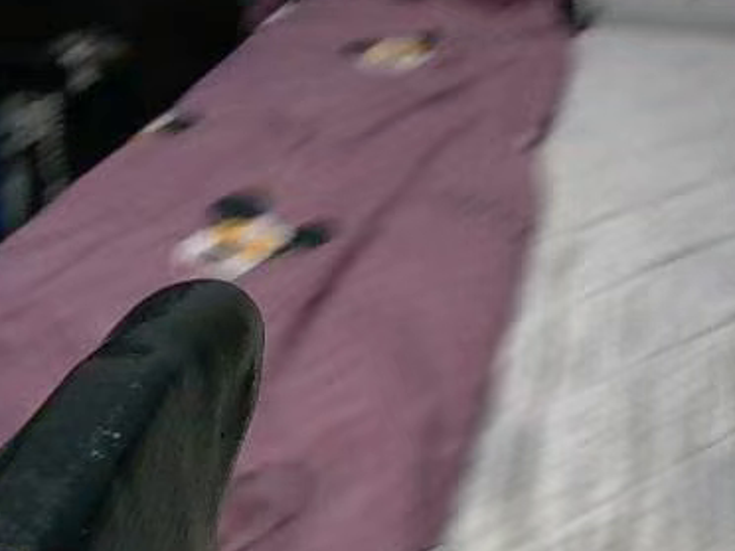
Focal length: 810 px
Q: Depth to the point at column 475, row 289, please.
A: 65.7 cm
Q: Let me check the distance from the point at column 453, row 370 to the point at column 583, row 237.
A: 26.1 cm
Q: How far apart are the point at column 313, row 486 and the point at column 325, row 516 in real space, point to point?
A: 2.3 cm
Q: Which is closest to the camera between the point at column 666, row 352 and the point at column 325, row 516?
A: the point at column 325, row 516
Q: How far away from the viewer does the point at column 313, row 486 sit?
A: 47.6 cm
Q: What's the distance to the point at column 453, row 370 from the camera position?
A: 57.1 cm
